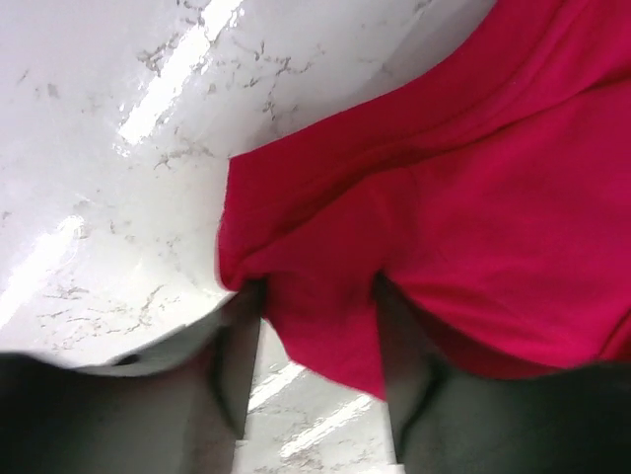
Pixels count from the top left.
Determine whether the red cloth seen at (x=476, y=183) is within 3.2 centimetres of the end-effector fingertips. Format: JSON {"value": false}
